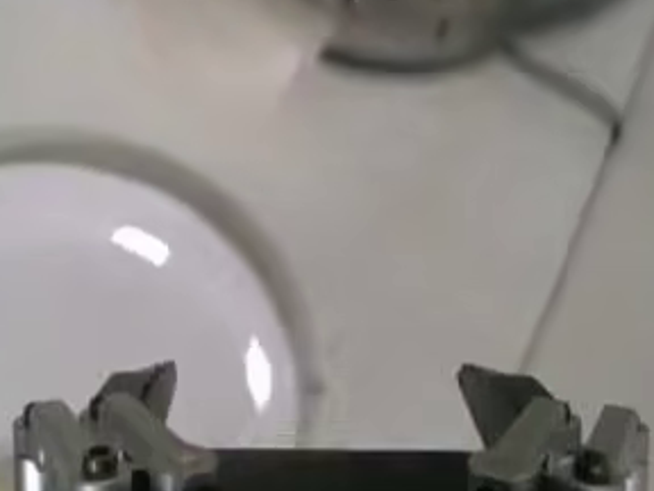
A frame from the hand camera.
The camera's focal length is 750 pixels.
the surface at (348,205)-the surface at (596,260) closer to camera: The surface at (348,205)
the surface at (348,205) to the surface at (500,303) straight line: 5.7 inches
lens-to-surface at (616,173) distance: 23.9 inches
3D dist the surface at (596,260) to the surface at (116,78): 15.5 inches
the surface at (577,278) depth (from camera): 23.6 inches
